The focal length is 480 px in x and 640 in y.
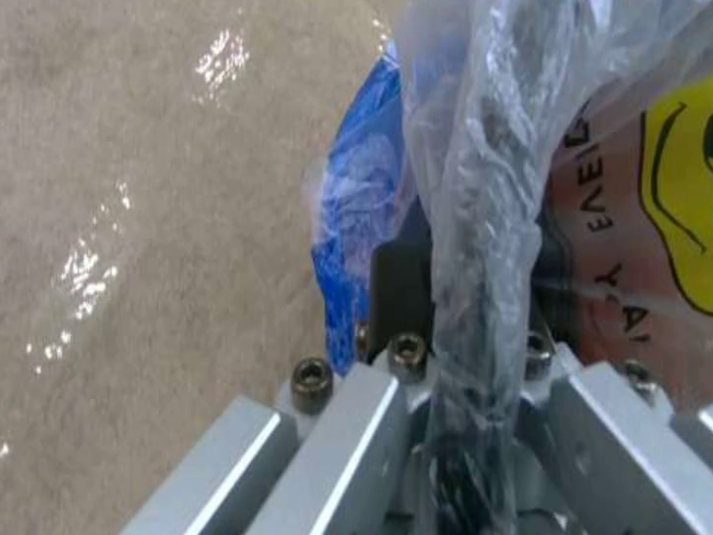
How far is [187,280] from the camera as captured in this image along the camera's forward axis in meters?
0.37

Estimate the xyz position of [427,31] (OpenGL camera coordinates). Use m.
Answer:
(0.019, 0.048, -0.128)

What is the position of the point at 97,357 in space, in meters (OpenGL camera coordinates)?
(-0.178, -0.046, -0.347)

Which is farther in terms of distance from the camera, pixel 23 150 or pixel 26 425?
pixel 23 150

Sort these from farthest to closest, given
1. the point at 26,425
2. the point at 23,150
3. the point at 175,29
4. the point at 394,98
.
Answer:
the point at 175,29 > the point at 23,150 > the point at 26,425 > the point at 394,98

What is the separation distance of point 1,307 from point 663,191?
1.316 feet

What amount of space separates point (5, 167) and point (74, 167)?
45mm

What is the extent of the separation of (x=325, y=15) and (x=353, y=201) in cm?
32.2

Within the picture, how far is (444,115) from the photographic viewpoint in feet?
0.38

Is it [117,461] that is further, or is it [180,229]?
[180,229]

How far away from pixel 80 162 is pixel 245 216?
12.5cm

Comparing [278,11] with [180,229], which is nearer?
[180,229]

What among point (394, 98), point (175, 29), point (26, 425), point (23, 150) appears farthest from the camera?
point (175, 29)

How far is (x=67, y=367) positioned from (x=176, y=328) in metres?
0.07

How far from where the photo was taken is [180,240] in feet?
1.23

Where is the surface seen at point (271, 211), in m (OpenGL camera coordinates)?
(-0.068, 0.035, -0.393)

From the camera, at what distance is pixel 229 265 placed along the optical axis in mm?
378

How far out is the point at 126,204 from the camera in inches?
14.75

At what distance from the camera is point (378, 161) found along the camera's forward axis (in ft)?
0.55

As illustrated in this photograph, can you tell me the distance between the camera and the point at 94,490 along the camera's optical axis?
0.33 metres

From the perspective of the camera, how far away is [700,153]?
0.17 m

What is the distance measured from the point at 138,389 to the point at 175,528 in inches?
12.17

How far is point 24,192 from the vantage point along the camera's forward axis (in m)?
0.36
